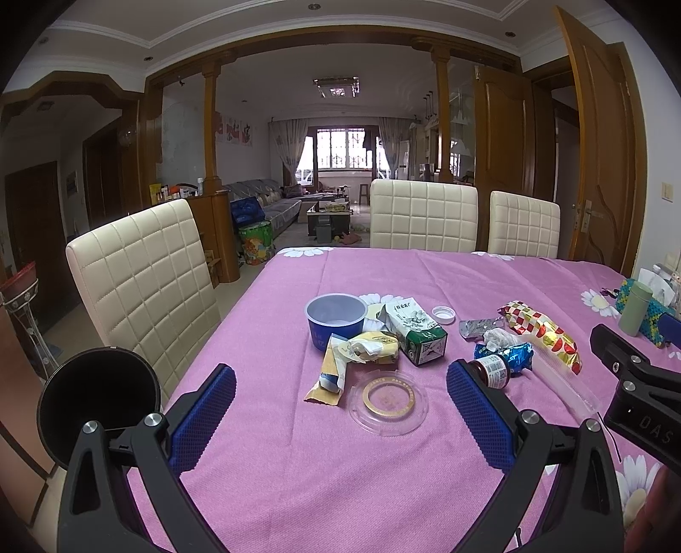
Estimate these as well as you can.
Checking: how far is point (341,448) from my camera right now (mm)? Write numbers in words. Two hundred seventeen millimetres.
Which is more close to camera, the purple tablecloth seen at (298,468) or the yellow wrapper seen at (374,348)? The purple tablecloth.
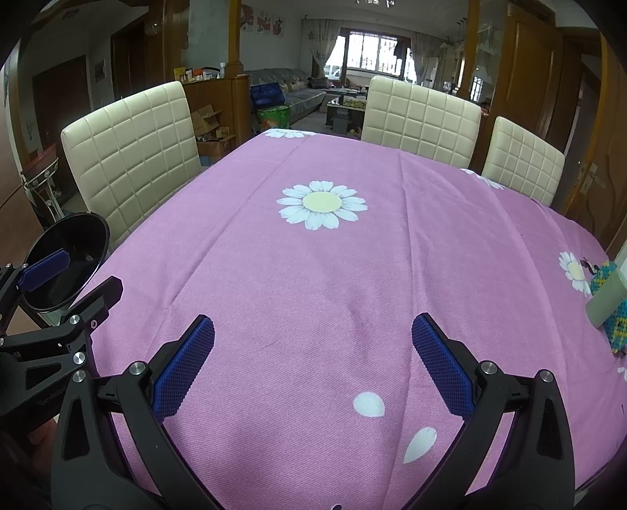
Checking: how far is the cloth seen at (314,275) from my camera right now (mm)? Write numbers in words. Two hundred seventy millimetres.
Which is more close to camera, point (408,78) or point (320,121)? Point (320,121).
